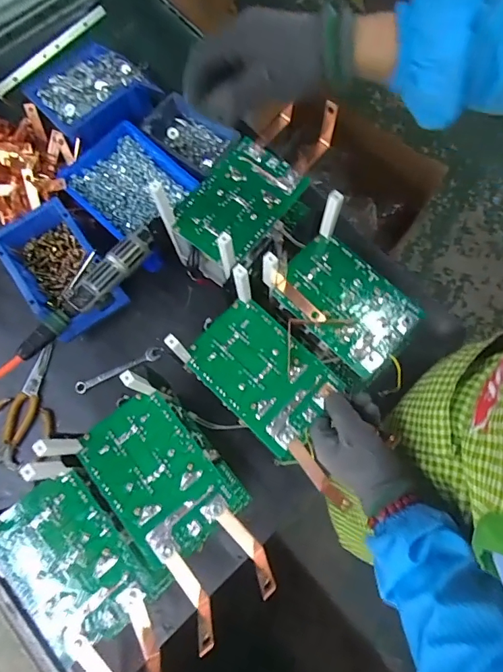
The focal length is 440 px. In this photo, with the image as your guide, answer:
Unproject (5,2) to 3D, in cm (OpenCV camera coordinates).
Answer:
(-45.3, -61.5, 79.7)

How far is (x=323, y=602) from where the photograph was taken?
120.3 cm

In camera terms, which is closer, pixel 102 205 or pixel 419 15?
pixel 419 15

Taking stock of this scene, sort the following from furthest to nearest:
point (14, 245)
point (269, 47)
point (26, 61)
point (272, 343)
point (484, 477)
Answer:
point (26, 61)
point (14, 245)
point (272, 343)
point (269, 47)
point (484, 477)

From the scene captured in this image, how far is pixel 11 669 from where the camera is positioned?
0.569 m

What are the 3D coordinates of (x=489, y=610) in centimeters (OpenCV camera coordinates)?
(18.1, 20.9, 33.3)

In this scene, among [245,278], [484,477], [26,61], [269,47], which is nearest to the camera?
[484,477]

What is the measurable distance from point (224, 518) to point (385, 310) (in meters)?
0.298

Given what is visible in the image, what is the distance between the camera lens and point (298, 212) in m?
0.650

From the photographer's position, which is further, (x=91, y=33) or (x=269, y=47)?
(x=91, y=33)

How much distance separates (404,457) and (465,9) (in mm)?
400

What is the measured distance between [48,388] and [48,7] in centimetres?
68.8

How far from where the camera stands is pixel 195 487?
482 mm

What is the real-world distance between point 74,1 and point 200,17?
0.866 metres

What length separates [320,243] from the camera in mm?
541

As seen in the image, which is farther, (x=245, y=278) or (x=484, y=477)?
(x=245, y=278)

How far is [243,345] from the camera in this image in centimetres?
51.7

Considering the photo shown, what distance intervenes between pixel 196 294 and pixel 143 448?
256 mm

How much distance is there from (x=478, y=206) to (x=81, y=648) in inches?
61.65

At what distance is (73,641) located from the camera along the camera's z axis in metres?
0.438

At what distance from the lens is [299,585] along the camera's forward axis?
1.192 metres

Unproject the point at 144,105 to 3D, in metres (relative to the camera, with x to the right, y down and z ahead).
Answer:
(-0.169, -0.366, 0.686)

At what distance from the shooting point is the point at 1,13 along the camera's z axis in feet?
2.606
